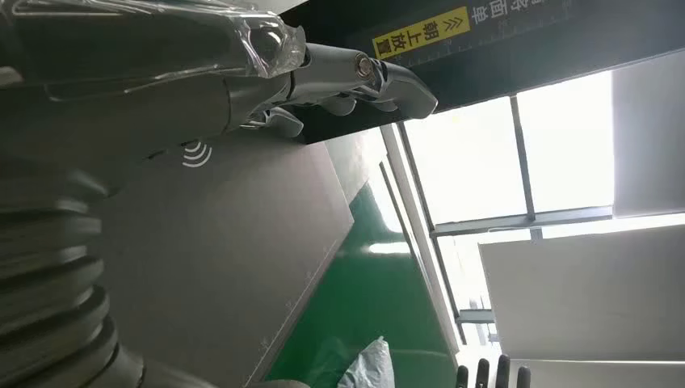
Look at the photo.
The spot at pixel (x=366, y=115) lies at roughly 0.369 metres from the camera.
